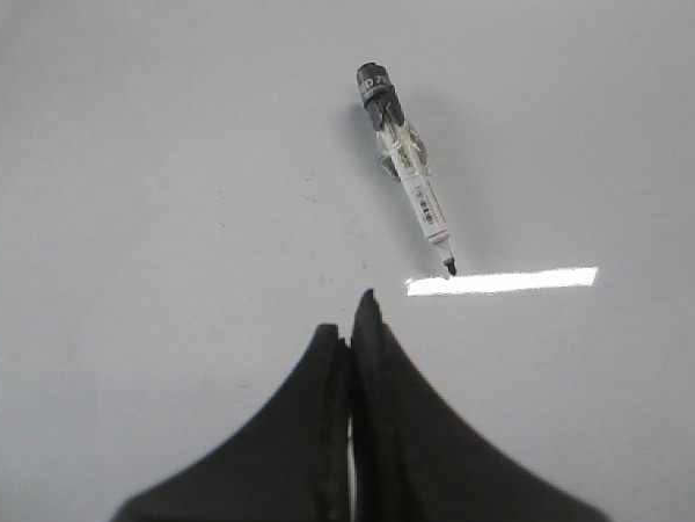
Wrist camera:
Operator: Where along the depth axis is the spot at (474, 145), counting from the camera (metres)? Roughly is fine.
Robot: approx. 0.36 m
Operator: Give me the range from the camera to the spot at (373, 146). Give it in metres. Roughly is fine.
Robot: approx. 0.36 m
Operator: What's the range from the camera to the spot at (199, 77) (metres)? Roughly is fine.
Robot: approx. 0.37 m
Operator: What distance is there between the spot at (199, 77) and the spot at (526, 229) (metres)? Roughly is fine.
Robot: approx. 0.23 m
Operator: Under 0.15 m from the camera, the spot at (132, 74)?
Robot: no
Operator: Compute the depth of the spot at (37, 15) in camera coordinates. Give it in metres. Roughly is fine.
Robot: approx. 0.38 m
